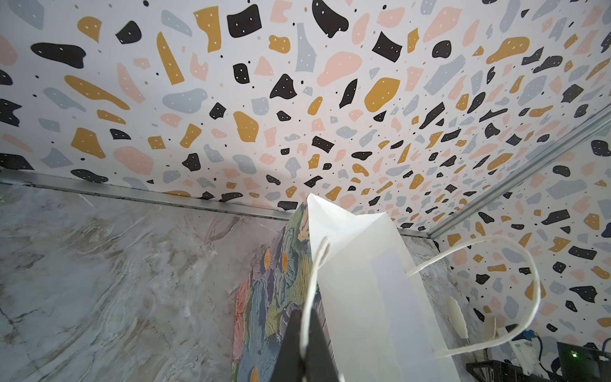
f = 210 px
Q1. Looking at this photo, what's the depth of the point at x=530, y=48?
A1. Its depth is about 39.3 cm.

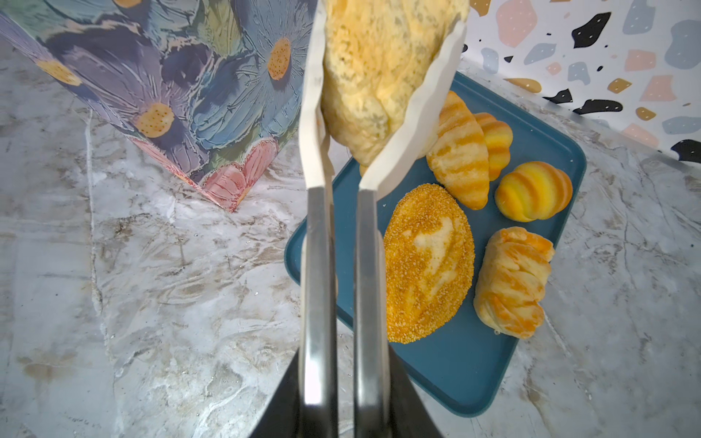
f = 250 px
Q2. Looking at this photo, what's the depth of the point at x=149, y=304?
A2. Its depth is about 27.7 cm.

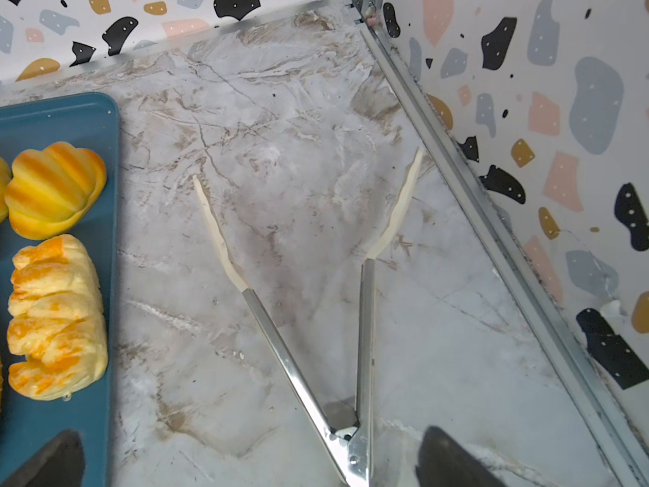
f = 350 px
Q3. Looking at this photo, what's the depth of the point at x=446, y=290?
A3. Its depth is about 30.0 cm.

